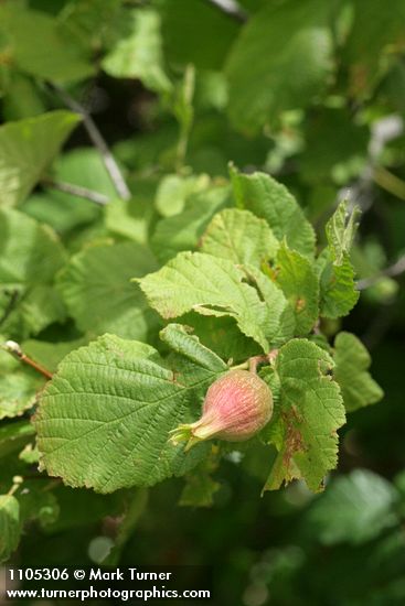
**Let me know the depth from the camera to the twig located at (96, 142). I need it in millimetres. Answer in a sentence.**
In camera coordinates, the twig located at (96, 142) has a depth of 654 mm.

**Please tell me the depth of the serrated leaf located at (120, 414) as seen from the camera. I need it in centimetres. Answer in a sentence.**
The distance from the camera to the serrated leaf located at (120, 414) is 42.8 cm.

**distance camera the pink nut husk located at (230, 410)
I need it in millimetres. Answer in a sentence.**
The pink nut husk located at (230, 410) has a depth from the camera of 403 mm.

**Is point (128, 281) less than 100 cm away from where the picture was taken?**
yes

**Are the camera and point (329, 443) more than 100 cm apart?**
no

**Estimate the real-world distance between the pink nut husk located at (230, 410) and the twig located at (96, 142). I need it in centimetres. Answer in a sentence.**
Measured point to point, the pink nut husk located at (230, 410) and the twig located at (96, 142) are 28.1 cm apart.

